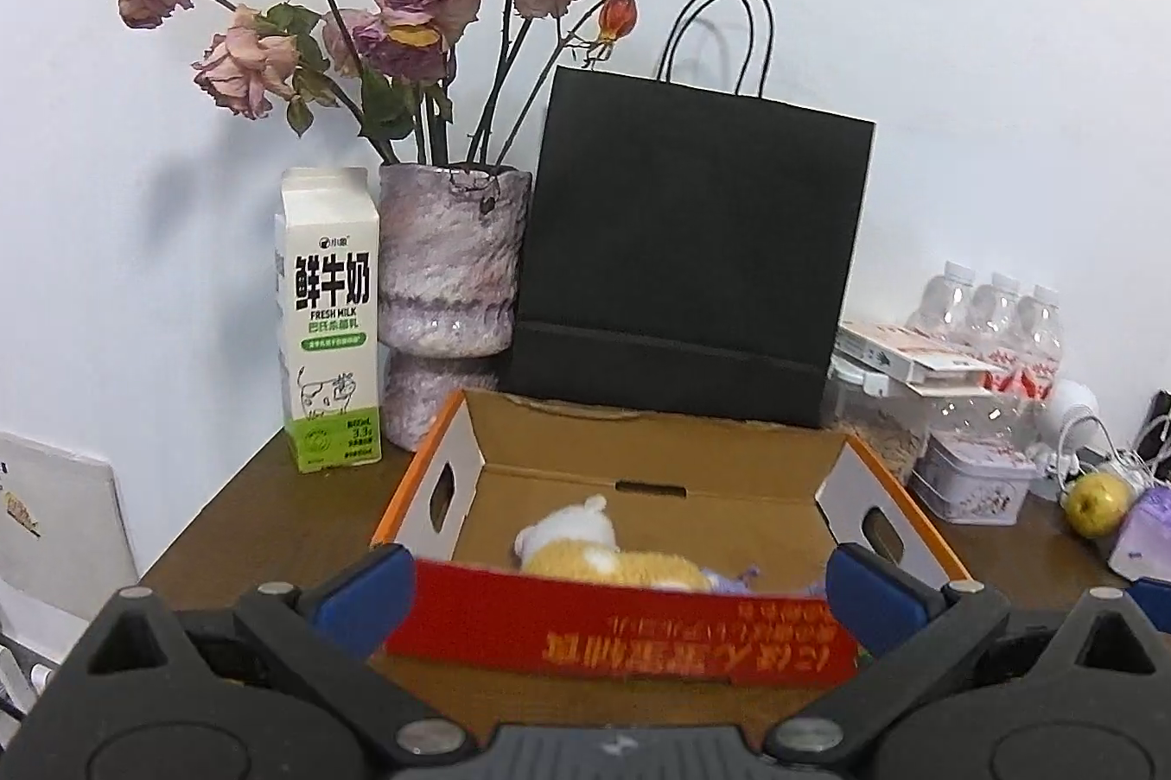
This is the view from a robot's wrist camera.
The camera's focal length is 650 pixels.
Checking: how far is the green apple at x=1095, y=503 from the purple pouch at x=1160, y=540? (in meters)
0.086 meters.
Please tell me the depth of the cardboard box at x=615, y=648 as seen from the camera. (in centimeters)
30.5 centimeters.
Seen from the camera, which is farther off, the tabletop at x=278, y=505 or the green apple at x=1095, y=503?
The green apple.
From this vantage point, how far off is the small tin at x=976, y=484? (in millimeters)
520 millimeters.
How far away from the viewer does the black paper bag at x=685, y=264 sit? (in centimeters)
48.1 centimeters.
